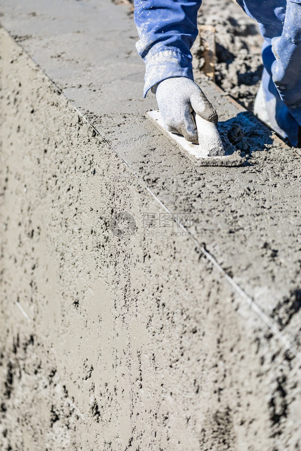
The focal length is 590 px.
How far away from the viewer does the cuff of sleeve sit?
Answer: 1.39 m
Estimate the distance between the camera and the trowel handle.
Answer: 1.33 m
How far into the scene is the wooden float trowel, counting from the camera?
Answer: 1.34 m
